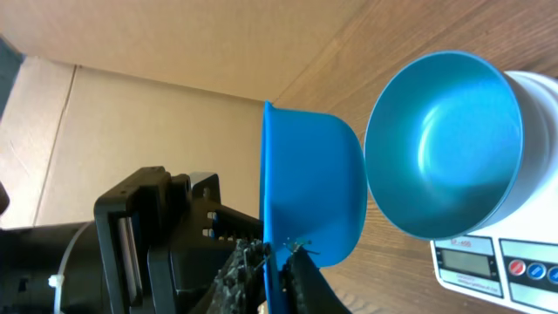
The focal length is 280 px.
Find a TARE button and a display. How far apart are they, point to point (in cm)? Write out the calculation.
TARE button: at (535, 269), depth ≈ 23.6 cm
Display: at (467, 262), depth ≈ 29.0 cm
Offset across the image ≈ 2.4 cm
Depth offset = 29.0 − 23.6 = 5.4 cm
Distance = √(offset across the image² + depth offset²) = √(2.4² + 5.4²) = 5.9 cm
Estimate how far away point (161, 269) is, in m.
0.114
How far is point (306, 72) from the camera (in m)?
0.749
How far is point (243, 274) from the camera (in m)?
0.070
